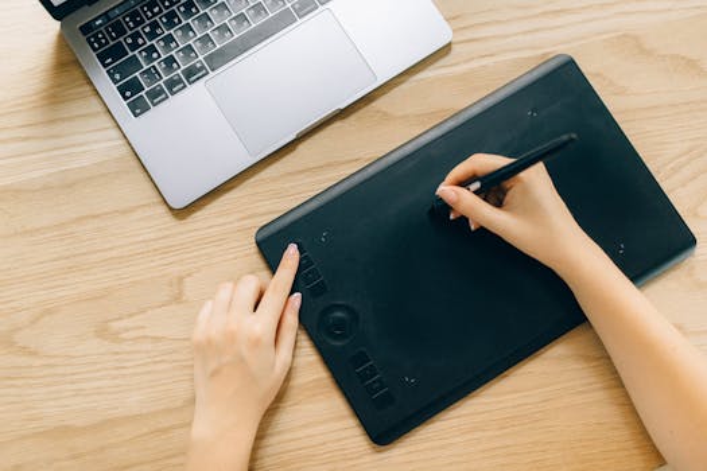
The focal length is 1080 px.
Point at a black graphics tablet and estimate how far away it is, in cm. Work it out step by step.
Pixel: (426, 261)
Edge pixels: (321, 350), (628, 140)
Span in the image = √((628 - 321)² + (350 - 140)²) = 372 px
Physical span ≈ 33.8 cm
Distance from the camera = focal length · physical span / span in the image = 1080 · 33.8 / 372 = 98.1 cm
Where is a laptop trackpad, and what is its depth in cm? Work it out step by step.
Pixel: (291, 84)
Edge pixels: (228, 120), (354, 46)
Span in the image = √((354 - 228)² + (120 - 46)²) = 146 px
Physical span ≈ 13.4 cm
Distance from the camera = focal length · physical span / span in the image = 1080 · 13.4 / 146 = 99.1 cm
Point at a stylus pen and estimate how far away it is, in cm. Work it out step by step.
Pixel: (509, 170)
Edge pixels: (432, 209), (575, 135)
Span in the image = √((575 - 432)² + (209 - 135)²) = 161 px
Physical span ≈ 13.9 cm
Distance from the camera = focal length · physical span / span in the image = 1080 · 13.9 / 161 = 93.2 cm
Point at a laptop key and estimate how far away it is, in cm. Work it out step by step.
Pixel: (249, 39)
Edge pixels: (208, 65), (294, 14)
Span in the image = √((294 - 208)² + (65 - 14)²) = 100 px
Physical span ≈ 9.1 cm
Distance from the camera = focal length · physical span / span in the image = 1080 · 9.1 / 100 = 98.3 cm
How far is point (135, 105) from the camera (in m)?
0.98
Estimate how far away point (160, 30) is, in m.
0.97
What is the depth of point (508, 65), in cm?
101.7
